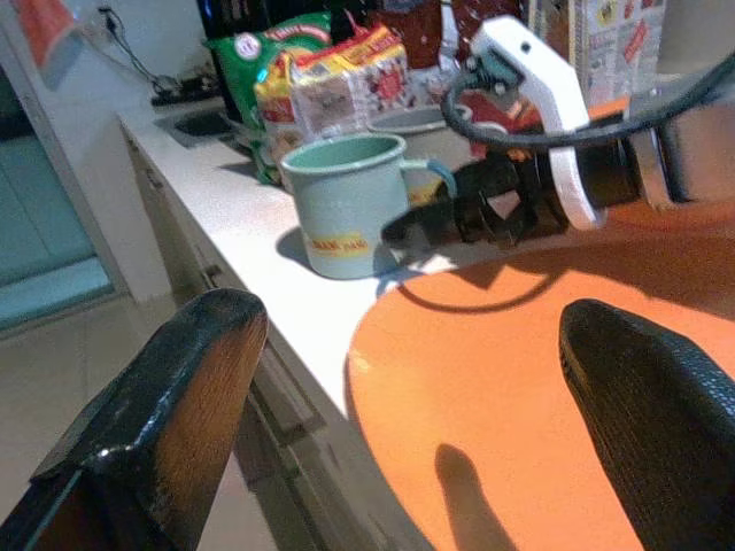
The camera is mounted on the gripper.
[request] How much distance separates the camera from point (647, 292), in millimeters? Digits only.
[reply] 236
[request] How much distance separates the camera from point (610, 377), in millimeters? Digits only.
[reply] 80
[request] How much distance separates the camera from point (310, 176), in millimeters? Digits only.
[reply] 284
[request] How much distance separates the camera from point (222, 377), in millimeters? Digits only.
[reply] 77
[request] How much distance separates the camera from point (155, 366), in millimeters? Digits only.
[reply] 67
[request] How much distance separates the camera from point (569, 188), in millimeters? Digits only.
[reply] 224
